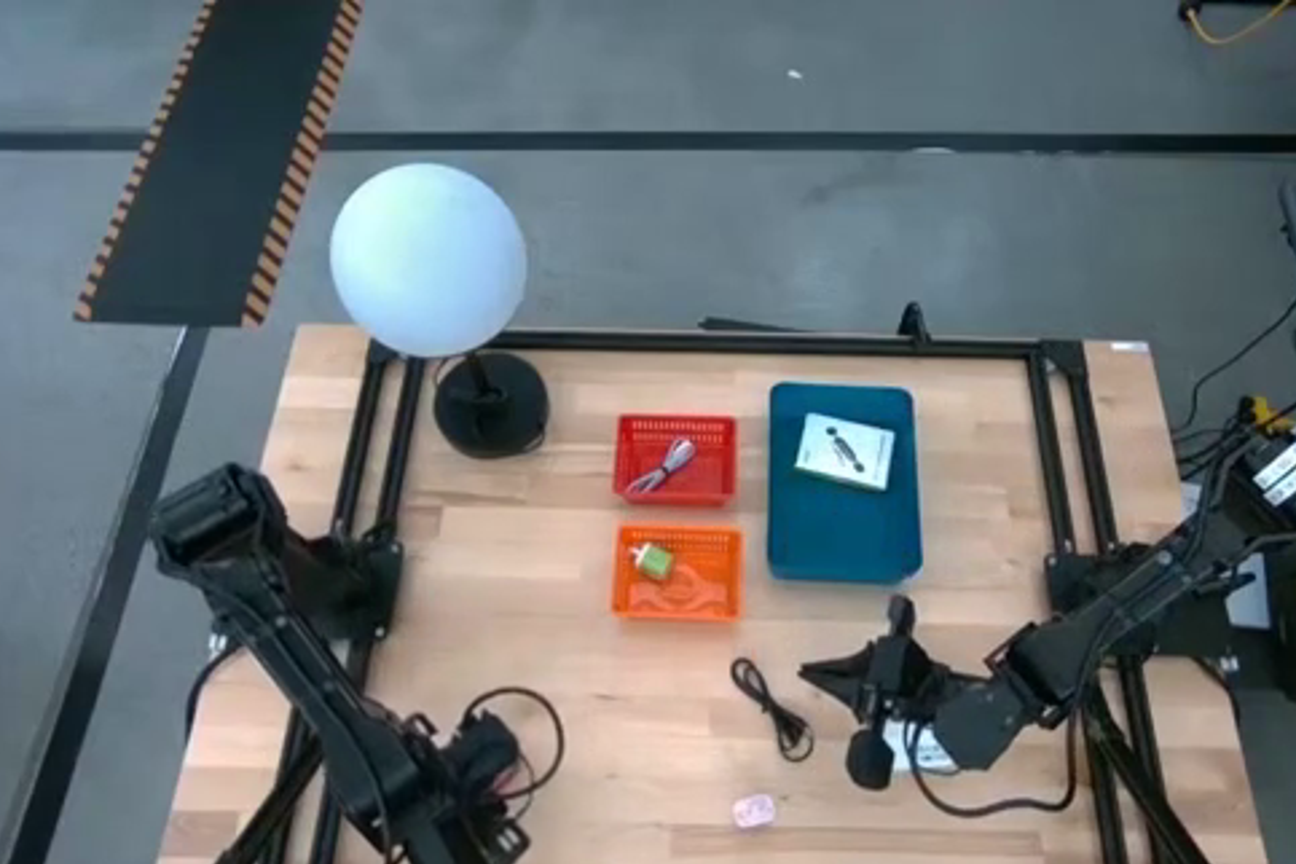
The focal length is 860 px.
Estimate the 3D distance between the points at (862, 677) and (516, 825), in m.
0.368
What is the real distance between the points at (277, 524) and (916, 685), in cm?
56.6
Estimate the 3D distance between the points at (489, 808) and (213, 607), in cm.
34.3
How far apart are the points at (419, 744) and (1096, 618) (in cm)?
58.0
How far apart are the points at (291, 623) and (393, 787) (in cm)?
15.3
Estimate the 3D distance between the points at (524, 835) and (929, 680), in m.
0.414
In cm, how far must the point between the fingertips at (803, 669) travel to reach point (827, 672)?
2.6
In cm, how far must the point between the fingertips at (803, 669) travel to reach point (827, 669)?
2.8
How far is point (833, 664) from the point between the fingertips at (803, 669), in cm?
3.4
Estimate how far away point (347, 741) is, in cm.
66.7
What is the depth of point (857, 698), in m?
0.816
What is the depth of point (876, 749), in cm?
78.7
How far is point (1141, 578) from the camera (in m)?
0.710
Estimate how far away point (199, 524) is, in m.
0.664
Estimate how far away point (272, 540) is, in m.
0.676
